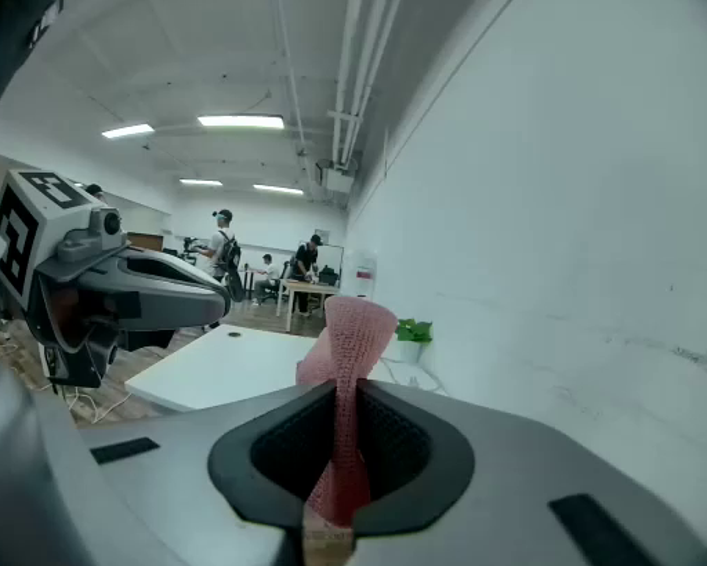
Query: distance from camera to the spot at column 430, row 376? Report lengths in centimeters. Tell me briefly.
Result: It's 73cm away.
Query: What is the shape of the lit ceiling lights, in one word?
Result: Rectangular
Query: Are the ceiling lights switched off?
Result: No, the ceiling lights are on.
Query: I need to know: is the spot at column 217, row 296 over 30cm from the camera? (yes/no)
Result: No
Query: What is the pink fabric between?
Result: The gripper's two black jaws
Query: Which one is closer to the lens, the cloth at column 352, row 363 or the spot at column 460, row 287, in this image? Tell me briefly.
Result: Pretty sure it's the cloth at column 352, row 363.
